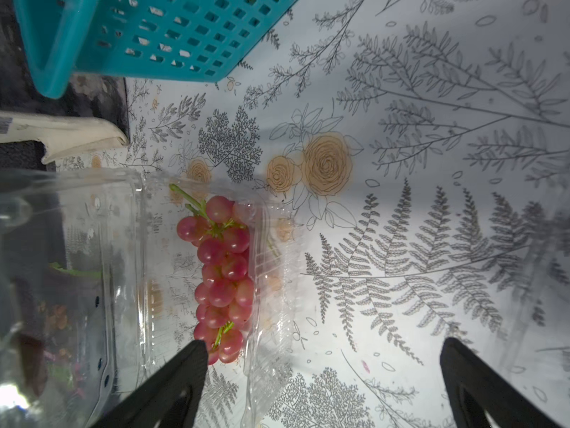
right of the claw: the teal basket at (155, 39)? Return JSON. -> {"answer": false}
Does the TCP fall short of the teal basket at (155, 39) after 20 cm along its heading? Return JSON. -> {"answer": false}
